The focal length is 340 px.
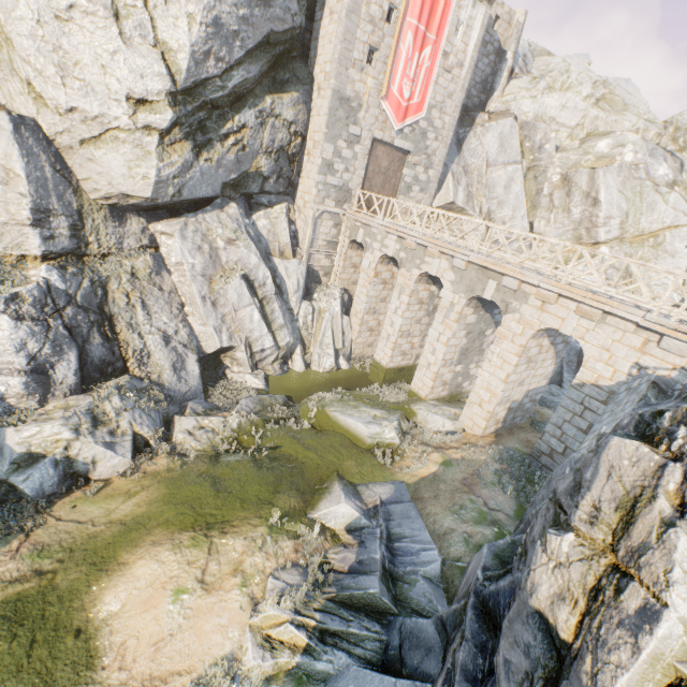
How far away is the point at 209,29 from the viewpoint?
42.5 feet

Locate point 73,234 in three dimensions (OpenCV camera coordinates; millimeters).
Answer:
(-10236, -4131, 13023)

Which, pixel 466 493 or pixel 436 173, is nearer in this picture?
pixel 466 493

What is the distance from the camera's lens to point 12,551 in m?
8.55

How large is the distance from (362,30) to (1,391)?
20.6 m

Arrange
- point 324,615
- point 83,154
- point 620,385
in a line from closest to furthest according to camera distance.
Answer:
point 324,615, point 620,385, point 83,154

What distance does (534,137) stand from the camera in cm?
2584

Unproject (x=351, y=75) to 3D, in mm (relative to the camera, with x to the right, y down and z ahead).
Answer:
(396, -13157, 16875)

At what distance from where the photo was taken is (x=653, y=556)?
2.79 metres

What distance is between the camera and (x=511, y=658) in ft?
12.6

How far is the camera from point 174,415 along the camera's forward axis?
44.5 feet

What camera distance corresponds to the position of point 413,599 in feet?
26.1

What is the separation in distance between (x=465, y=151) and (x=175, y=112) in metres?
19.6

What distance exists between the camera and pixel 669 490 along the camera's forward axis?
120 inches

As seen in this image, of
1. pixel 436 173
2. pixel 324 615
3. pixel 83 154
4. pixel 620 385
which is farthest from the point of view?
pixel 436 173

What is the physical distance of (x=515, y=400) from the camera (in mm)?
14500

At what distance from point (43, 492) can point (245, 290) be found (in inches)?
400

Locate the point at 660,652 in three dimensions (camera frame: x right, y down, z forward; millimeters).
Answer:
(2273, 2211, 2461)

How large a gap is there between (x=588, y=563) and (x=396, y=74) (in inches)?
854

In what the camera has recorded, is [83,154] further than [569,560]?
Yes

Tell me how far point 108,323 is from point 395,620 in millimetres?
13643

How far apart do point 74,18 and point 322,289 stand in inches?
570

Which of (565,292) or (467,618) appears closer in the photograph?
(467,618)
